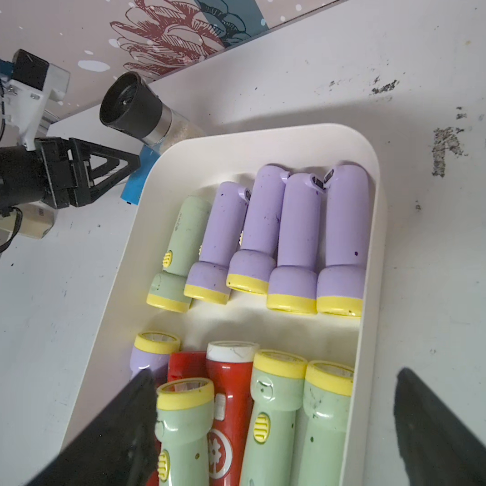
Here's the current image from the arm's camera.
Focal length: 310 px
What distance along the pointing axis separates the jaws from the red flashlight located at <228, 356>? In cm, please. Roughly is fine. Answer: 12 centimeters
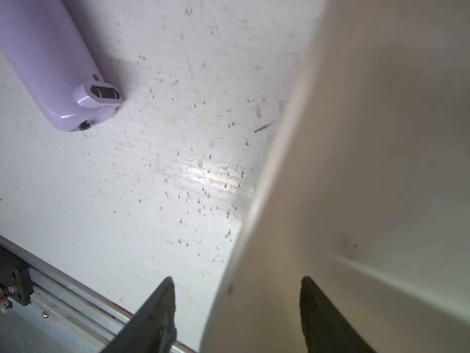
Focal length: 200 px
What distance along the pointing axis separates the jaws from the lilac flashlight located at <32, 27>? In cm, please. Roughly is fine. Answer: 5 centimeters
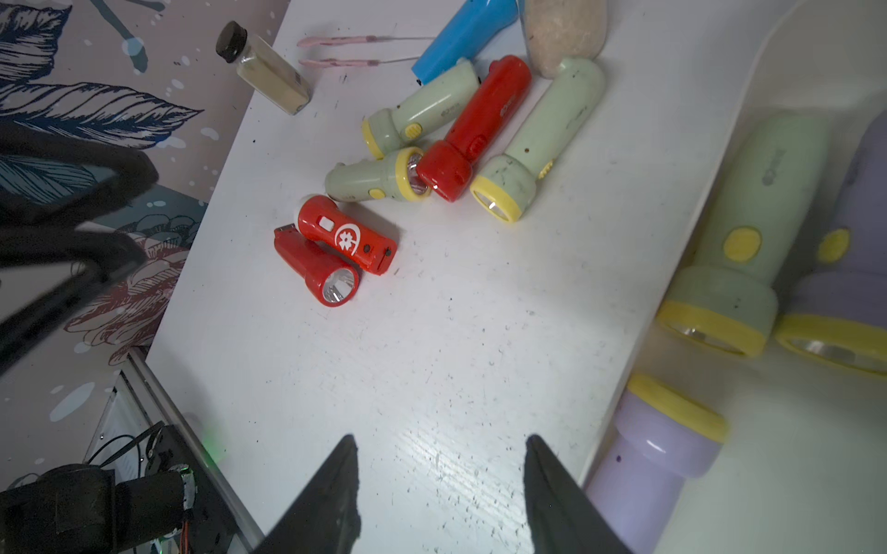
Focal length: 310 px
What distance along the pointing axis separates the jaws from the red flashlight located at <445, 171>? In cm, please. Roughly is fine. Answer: 20 centimeters
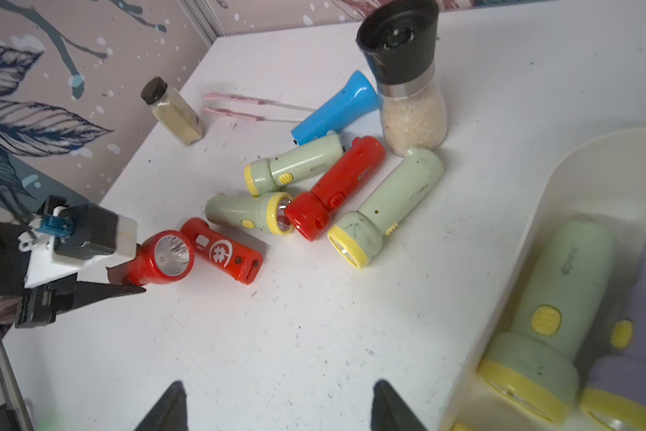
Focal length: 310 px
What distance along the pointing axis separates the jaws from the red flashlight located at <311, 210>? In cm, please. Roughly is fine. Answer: 22 centimeters
